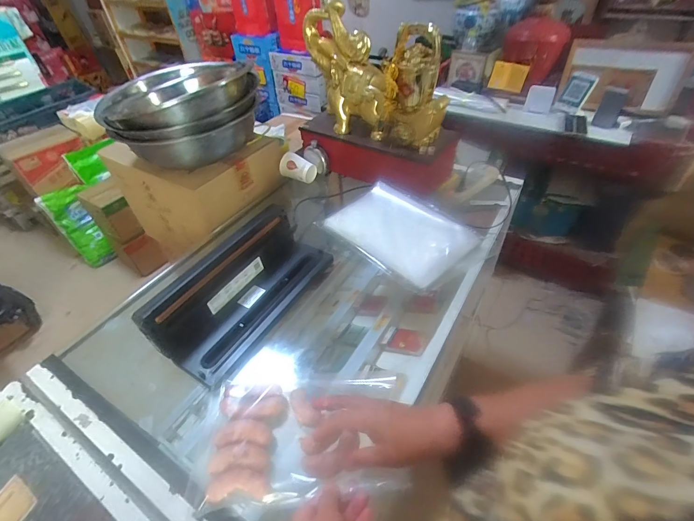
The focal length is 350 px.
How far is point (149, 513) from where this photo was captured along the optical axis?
1.483ft

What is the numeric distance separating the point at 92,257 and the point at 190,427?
1.769 metres

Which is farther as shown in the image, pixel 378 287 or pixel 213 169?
pixel 378 287

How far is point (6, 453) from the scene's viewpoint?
0.545 meters

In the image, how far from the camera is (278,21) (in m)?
2.159

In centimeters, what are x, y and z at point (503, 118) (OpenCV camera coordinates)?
(61.2, -55.5, 137.5)

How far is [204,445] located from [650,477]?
80.7 centimetres

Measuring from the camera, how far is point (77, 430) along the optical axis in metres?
0.532

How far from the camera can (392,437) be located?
1.372 feet

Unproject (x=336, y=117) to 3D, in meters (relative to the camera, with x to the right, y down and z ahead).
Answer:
(-0.026, -0.375, 0.921)

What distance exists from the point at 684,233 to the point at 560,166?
18.24 inches

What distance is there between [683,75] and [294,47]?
6.601 ft

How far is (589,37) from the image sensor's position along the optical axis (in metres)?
1.338

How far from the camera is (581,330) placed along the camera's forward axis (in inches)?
60.27

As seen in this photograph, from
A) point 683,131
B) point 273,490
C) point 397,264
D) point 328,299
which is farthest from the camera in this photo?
point 683,131

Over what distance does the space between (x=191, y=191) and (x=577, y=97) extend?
1400 millimetres

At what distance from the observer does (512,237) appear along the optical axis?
66.77 inches

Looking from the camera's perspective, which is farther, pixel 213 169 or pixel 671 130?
pixel 671 130

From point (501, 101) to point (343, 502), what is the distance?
148.9cm

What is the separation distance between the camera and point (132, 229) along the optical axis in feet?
6.068

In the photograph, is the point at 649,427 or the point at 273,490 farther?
the point at 273,490

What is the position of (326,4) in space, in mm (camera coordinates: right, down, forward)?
(-48, -586, 805)

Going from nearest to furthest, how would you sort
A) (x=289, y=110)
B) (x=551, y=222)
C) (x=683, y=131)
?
1. (x=683, y=131)
2. (x=551, y=222)
3. (x=289, y=110)
